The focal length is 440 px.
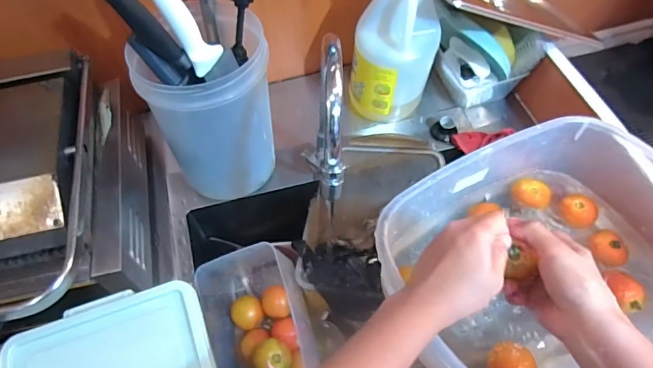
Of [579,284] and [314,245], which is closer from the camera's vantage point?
[579,284]

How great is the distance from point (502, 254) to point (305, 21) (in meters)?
0.478

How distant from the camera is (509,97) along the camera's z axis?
0.762 metres

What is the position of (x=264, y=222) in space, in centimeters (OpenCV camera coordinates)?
(-10.8, 6.6, 75.3)

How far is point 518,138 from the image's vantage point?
0.534 m

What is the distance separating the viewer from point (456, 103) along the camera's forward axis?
0.756 meters

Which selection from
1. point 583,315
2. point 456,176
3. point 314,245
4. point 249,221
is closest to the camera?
point 583,315

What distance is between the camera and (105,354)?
40.9cm

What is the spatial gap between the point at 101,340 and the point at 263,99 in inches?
13.33

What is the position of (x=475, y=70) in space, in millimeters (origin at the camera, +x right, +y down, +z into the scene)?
(229, -176, 713)

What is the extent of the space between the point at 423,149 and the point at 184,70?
1.162ft

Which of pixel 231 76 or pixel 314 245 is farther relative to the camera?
pixel 314 245

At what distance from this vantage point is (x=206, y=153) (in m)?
0.574

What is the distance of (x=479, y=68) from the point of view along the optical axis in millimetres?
710

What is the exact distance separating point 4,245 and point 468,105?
690 mm

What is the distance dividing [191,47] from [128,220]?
225 mm

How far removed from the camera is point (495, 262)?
0.382 m

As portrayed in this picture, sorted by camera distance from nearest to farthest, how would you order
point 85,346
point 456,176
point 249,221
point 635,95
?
point 85,346, point 456,176, point 249,221, point 635,95

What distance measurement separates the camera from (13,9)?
0.553 metres

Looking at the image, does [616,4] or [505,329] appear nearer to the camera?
[505,329]

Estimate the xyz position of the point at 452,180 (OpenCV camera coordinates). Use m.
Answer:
(0.151, -0.003, 0.548)

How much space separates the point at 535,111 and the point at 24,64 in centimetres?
77.1

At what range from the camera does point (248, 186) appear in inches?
24.97
